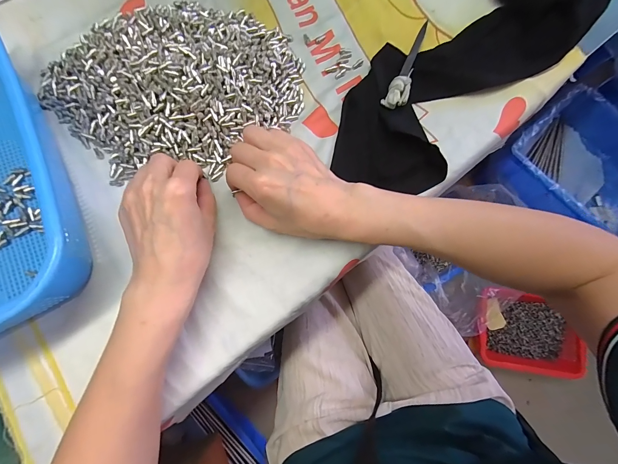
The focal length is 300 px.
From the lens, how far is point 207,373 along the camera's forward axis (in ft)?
0.828

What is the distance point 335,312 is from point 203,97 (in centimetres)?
36.0

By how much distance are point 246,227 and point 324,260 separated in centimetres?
8.1

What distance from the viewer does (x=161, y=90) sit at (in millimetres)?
282

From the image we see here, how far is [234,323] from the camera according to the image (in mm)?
260

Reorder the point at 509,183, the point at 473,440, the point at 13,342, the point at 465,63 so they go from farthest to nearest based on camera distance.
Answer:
the point at 509,183 > the point at 473,440 > the point at 465,63 > the point at 13,342

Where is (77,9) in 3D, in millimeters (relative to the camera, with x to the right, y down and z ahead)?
(-257, -247, 328)

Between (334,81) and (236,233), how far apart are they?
0.190 m

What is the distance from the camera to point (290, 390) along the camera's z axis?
17.25 inches

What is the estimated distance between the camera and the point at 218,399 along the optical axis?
0.839 m

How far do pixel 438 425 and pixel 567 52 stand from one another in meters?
0.439

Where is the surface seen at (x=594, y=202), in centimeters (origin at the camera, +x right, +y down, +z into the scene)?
(80.5, -8.4, 83.6)

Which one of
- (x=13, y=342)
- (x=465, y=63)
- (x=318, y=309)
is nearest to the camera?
(x=13, y=342)

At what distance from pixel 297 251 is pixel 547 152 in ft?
3.160

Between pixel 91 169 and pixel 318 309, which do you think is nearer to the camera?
pixel 91 169

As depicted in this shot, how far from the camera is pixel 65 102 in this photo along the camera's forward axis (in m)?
0.301

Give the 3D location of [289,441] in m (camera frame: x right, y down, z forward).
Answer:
(-0.027, 0.281, 0.397)

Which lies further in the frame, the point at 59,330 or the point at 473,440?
the point at 473,440

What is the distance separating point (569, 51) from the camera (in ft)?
1.033

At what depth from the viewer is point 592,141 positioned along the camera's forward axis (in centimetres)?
86.1

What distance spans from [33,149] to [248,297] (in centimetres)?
19.9

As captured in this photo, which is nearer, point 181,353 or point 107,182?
point 181,353

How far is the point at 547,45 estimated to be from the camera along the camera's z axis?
0.984 feet
